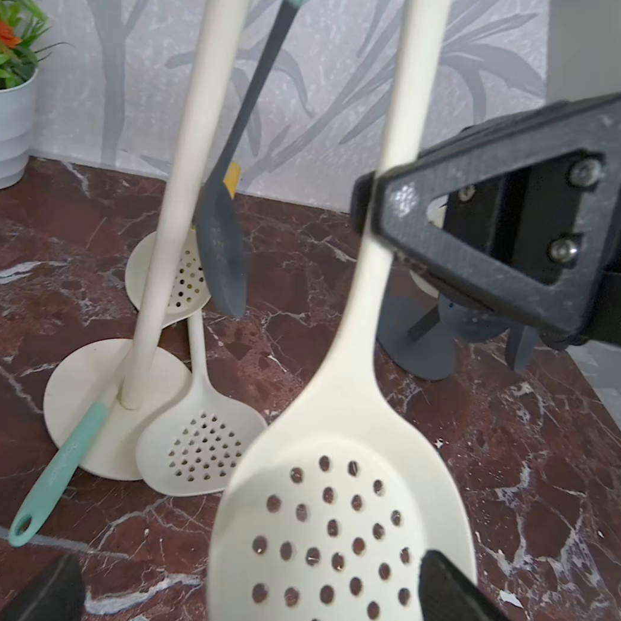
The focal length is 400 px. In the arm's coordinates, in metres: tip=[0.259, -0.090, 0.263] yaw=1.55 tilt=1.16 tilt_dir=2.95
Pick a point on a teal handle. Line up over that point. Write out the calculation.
Teal handle: at (51, 486)
Spot straight below the gripper: (218, 593)
Error right in the picture ≈ -0.072 m
Error up in the picture ≈ 0.085 m
Picture right, in the arm's axes = (cos(yaw), sin(yaw)) = (cos(1.55), sin(1.55)) = (0.021, 1.000)
Picture up, in the arm's axes = (-sin(yaw), cos(yaw)) = (-1.000, 0.021)
Move = error right * picture right + error up * picture up = -0.072 * (0.021, 1.000) + 0.085 * (-1.000, 0.021) = (-0.087, -0.070) m
Target = tip + move = (0.259, -0.090) + (-0.087, -0.070) = (0.172, -0.160) m
Length of the move = sqrt((-0.087)^2 + (-0.070)^2) = 0.112 m
Lined up already (within 0.02 m)? 0.112 >= 0.02, so no
